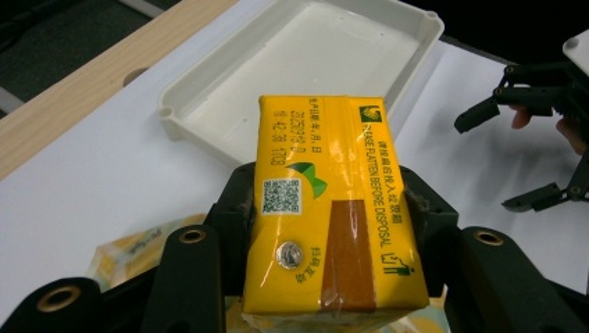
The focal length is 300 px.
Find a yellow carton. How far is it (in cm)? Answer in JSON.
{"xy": [334, 275], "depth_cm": 7.0}
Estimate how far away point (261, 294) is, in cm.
6.8
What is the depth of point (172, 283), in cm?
5.4
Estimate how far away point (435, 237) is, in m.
0.073
